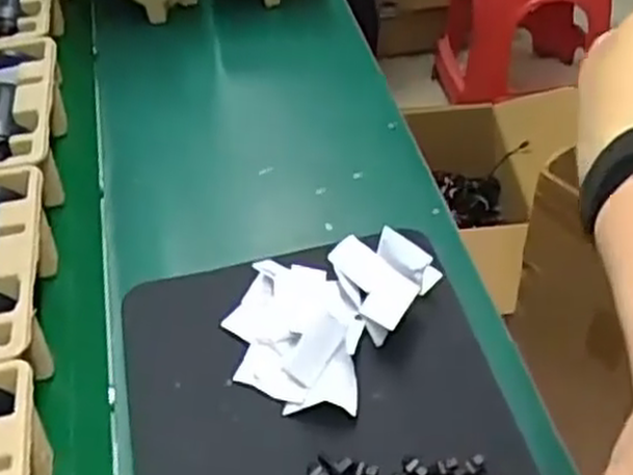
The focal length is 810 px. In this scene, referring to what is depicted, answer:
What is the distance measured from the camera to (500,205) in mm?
1842

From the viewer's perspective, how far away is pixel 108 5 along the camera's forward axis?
110.3 cm

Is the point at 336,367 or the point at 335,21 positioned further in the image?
the point at 335,21

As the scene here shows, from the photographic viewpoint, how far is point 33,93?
0.839 metres

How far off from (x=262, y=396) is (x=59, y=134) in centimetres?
44.3

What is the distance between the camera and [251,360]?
27.37 inches

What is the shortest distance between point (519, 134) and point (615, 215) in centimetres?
160.6

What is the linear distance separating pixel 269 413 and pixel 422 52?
174.7 cm

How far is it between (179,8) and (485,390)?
28.20 inches

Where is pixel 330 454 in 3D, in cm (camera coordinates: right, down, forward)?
(1.1, 17.1, 64.2)

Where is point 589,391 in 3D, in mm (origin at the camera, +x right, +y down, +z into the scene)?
(450, 253, 1317)

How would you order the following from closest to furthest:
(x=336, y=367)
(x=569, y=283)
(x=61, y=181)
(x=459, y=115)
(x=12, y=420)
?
(x=12, y=420)
(x=336, y=367)
(x=61, y=181)
(x=569, y=283)
(x=459, y=115)

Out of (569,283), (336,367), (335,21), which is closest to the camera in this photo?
(336,367)

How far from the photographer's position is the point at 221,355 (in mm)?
720

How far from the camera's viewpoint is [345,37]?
1.051 meters

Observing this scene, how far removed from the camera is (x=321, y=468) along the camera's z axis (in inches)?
24.67

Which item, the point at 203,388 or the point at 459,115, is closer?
the point at 203,388

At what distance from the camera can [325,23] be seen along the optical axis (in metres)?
1.059

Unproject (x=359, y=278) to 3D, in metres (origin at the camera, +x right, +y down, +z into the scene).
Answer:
(0.039, 0.036, 0.730)

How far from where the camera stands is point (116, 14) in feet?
3.630

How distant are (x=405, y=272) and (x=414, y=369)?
90mm

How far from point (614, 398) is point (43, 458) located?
38.11 inches

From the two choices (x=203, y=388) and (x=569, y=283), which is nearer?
(x=203, y=388)
